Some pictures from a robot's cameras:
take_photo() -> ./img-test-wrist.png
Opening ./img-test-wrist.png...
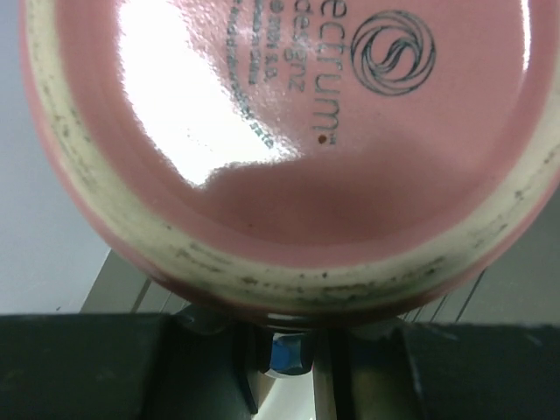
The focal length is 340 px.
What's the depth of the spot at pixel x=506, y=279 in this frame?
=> 237 millimeters.
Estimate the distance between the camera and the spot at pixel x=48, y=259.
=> 441 millimeters.
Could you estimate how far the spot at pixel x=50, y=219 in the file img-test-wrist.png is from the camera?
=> 416 millimeters.
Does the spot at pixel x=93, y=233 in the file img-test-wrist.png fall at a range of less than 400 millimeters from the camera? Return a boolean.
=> False
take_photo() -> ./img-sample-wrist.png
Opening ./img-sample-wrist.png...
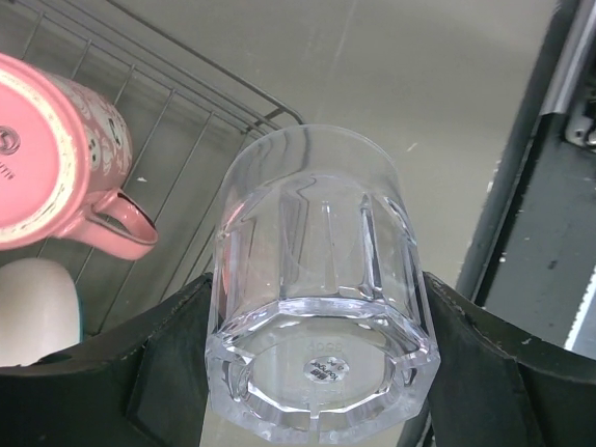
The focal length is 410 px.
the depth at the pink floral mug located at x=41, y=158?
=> 176 millimeters.
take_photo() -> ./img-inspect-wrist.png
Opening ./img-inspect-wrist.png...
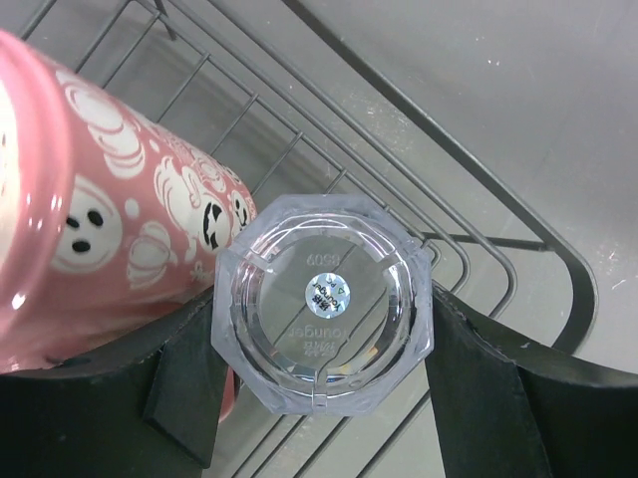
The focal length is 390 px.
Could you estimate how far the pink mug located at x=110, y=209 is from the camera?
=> 91 millimeters.
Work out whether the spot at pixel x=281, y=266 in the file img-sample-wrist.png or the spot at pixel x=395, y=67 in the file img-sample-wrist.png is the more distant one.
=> The spot at pixel x=395, y=67 in the file img-sample-wrist.png.
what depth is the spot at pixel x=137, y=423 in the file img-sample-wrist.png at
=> 83 millimeters.
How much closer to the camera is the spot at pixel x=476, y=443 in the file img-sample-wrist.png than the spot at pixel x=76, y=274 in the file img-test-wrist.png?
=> 407 millimeters.
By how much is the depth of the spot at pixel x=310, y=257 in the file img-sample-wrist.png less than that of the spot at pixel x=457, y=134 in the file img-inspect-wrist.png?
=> 117 millimeters.
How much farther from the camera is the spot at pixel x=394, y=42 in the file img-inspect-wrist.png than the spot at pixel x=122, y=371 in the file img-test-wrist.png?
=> 191 millimeters.
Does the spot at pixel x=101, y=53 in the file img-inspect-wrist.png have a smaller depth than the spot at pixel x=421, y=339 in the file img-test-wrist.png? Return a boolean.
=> False
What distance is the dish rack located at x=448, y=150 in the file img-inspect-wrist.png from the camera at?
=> 121 millimeters.
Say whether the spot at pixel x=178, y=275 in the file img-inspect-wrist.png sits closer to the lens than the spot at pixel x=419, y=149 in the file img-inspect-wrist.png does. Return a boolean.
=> True
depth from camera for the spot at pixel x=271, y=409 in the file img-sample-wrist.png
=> 117 millimeters.
